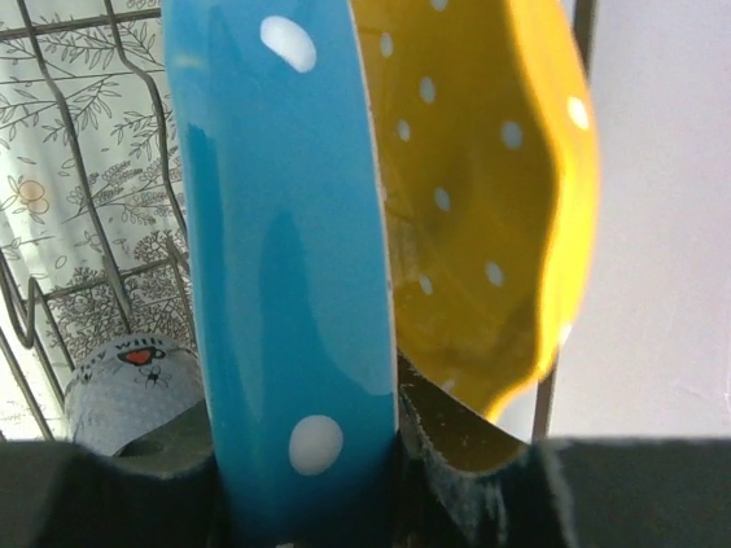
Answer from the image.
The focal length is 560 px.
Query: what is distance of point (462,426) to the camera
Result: 8.2 centimetres
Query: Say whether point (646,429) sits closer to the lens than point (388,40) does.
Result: no
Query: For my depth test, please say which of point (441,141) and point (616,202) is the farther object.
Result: point (616,202)
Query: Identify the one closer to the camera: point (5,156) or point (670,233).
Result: point (5,156)
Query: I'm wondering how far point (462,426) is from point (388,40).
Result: 13.6 centimetres
